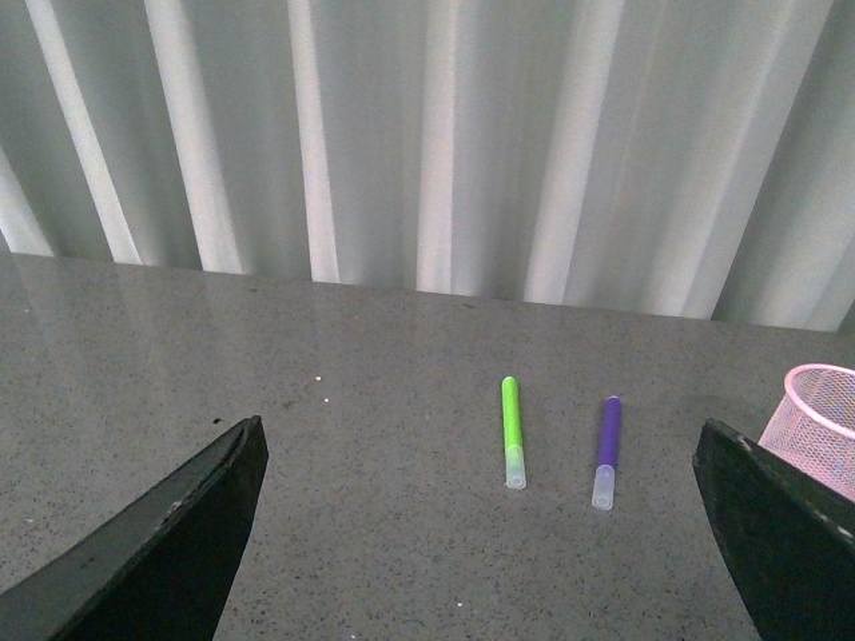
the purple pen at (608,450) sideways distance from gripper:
right by 14.8 cm
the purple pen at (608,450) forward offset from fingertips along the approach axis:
26.5 cm
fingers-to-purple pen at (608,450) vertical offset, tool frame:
down by 25.0 cm
